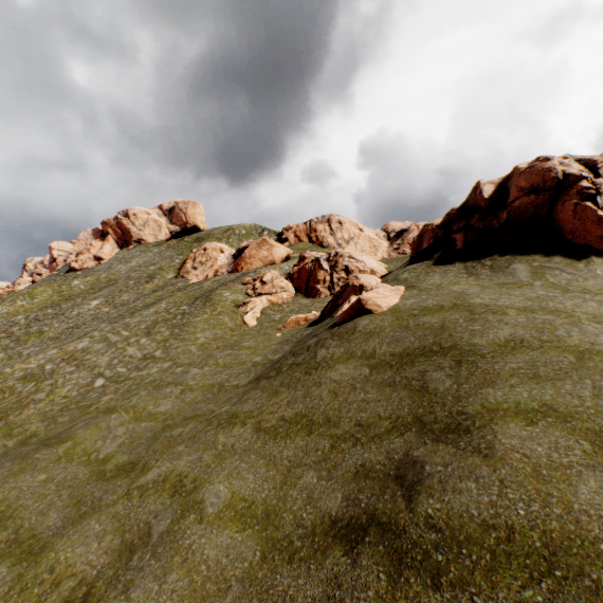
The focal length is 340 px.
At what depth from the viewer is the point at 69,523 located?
10.5 metres

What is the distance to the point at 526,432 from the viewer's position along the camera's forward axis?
7.17 meters

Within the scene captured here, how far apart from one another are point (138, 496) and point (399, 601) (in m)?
8.59

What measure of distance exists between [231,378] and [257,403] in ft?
20.4

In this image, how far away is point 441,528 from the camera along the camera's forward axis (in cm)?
603

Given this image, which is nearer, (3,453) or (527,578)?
(527,578)

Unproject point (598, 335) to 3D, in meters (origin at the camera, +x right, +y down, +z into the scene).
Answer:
(8.70, 1.01, 9.91)

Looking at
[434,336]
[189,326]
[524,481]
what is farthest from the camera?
[189,326]

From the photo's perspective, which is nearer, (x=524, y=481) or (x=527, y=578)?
(x=527, y=578)

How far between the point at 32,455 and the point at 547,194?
28.4 meters

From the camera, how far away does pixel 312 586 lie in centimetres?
633

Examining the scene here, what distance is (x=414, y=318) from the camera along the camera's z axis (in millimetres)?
14515

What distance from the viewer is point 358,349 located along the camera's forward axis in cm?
1408

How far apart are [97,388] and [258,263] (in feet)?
97.3

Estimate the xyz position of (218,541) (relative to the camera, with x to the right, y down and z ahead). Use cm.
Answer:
(-201, 578, 820)

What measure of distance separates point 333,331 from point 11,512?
1385 centimetres

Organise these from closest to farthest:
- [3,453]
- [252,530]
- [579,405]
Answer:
[579,405] → [252,530] → [3,453]

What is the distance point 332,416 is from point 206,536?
4.82 metres

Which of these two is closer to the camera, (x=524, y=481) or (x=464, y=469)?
(x=524, y=481)

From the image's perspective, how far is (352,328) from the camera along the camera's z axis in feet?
51.8

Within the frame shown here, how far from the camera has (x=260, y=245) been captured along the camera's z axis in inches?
2012

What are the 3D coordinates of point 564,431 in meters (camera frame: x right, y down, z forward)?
(5.40, 2.66, 6.95)

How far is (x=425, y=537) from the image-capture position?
6011 mm
